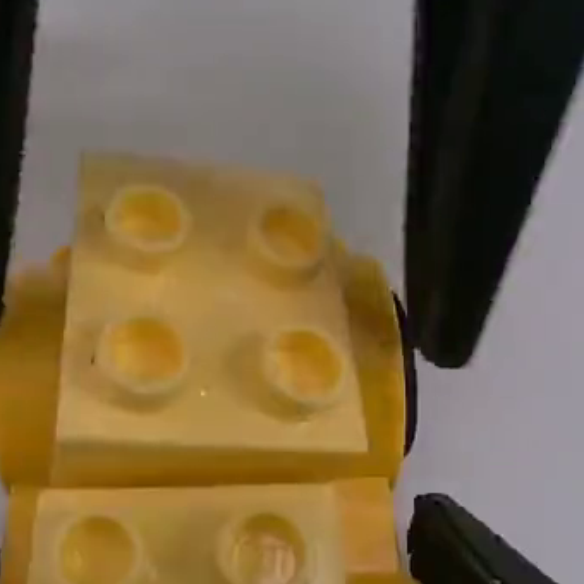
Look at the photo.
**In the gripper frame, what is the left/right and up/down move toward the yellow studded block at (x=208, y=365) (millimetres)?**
Go 0 mm right and 34 mm up.

